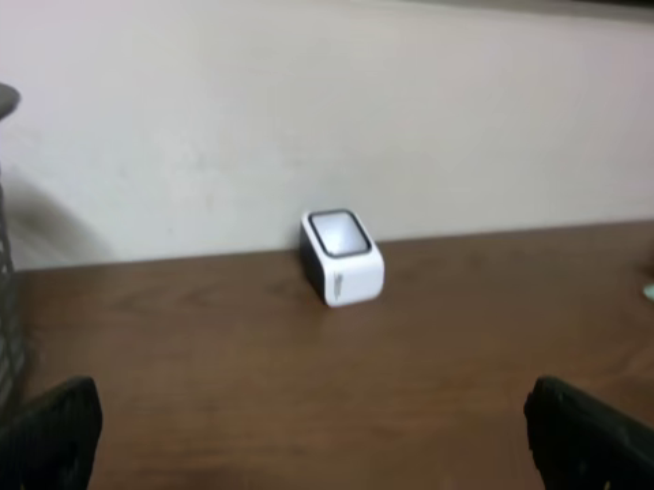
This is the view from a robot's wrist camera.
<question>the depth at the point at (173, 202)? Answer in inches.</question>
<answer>about 24.2 in</answer>
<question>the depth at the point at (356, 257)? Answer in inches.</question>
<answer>about 22.8 in</answer>
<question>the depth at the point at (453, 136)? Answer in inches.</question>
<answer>about 27.6 in</answer>
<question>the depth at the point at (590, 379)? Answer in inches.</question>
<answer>about 20.6 in</answer>
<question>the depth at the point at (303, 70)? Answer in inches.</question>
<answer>about 22.7 in</answer>
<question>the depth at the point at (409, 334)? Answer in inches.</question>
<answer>about 22.1 in</answer>
